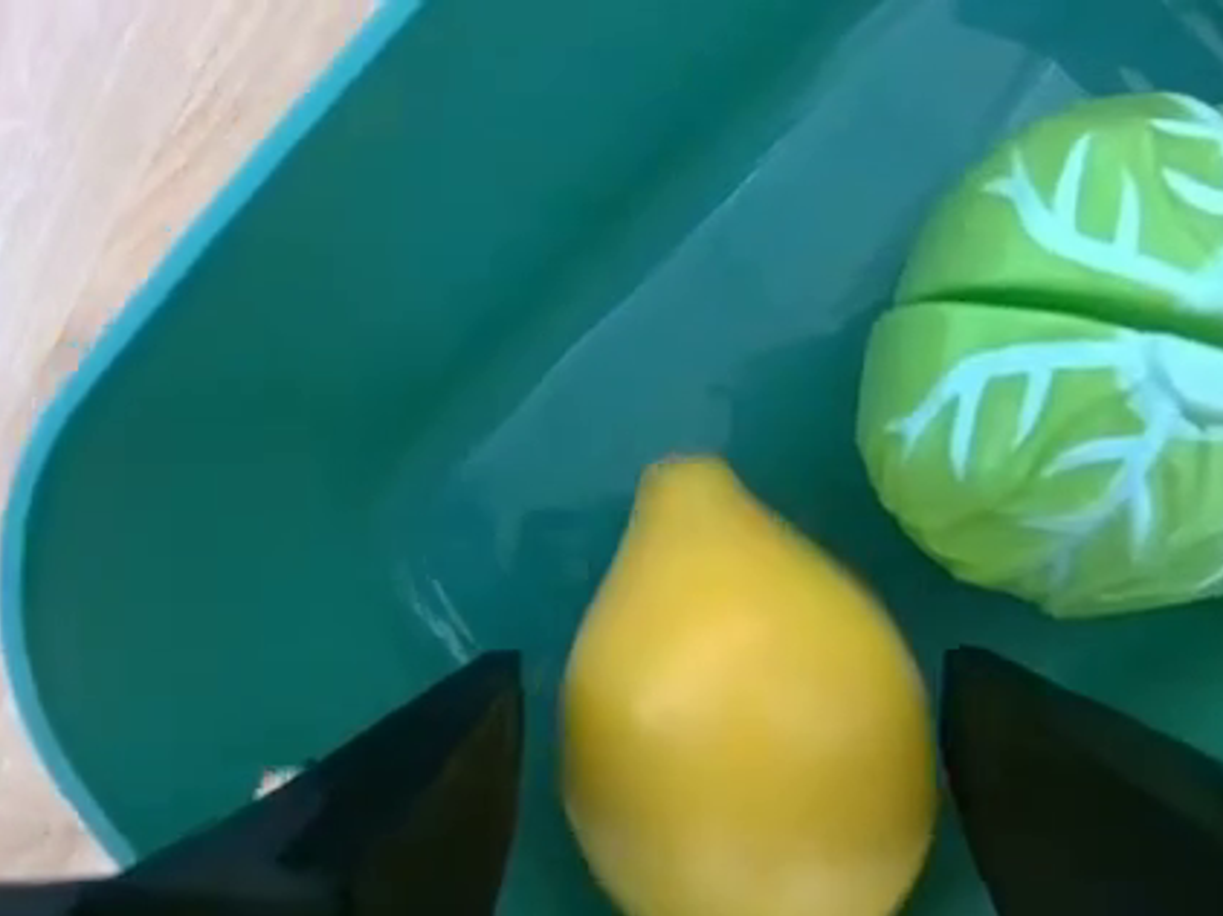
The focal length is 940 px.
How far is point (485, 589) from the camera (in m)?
0.140
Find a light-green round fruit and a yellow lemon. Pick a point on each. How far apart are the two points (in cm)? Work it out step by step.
Light-green round fruit: pixel (1128, 349), depth ≈ 8.0 cm
Yellow lemon: pixel (737, 737), depth ≈ 9.2 cm
Gap in the image plane ≈ 4.8 cm
Depth gap = 9.2 - 8.0 = 1.2 cm
Straight-line distance = sqrt(gap in the image plane^2 + depth gap^2) = sqrt(4.8^2 + 1.2^2) = 4.9 cm
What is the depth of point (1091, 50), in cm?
11.9
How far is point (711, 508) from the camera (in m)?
0.104
